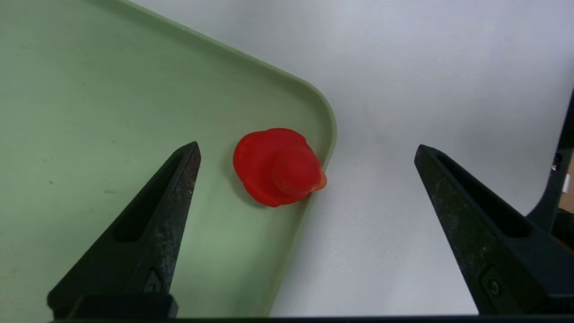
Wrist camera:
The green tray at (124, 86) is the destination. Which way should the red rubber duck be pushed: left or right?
left

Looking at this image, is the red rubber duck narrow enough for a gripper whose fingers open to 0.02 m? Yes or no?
no

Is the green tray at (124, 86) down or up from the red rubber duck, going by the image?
up

